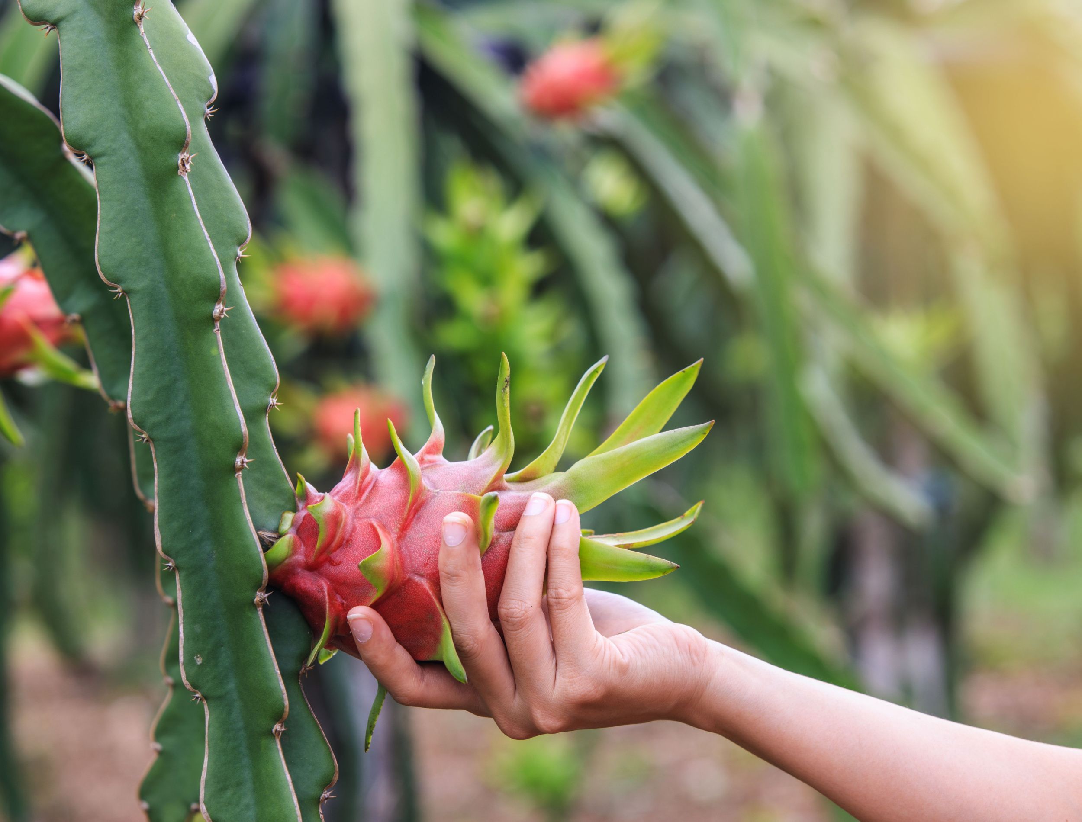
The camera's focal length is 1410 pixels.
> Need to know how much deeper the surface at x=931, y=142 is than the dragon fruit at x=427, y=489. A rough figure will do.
That's about 44 inches.
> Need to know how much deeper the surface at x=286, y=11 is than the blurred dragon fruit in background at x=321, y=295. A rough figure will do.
That's about 11 inches.
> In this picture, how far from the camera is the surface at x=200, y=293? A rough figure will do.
The depth is 26 inches.
